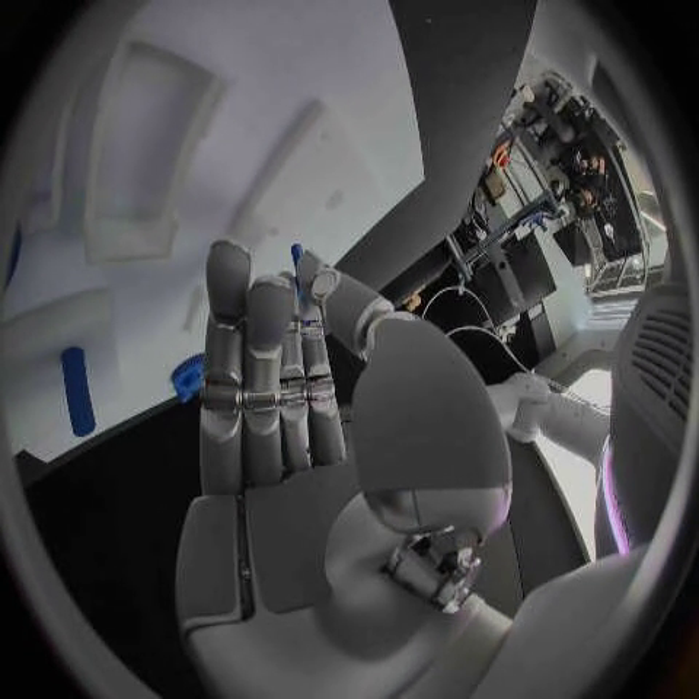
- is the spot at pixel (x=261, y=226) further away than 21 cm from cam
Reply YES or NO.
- NO
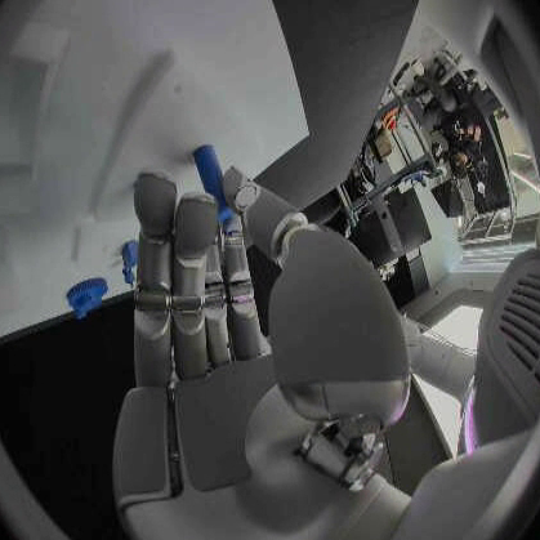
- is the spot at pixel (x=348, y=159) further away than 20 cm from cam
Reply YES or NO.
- YES
